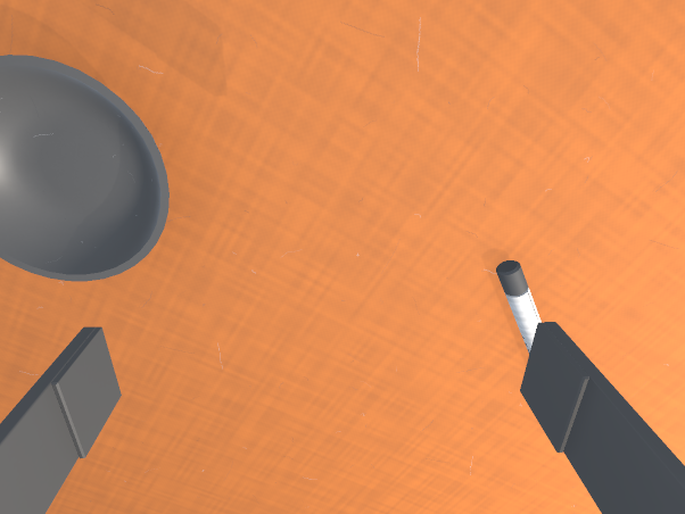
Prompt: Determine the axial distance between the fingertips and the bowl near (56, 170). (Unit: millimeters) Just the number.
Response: 83

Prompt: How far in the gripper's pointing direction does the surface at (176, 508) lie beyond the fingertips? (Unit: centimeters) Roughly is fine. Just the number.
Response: 9

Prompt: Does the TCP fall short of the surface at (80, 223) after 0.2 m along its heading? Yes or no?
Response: no

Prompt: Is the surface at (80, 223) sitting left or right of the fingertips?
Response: left

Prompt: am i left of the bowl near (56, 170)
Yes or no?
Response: no

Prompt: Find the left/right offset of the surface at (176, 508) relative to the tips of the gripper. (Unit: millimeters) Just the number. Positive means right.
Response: -90

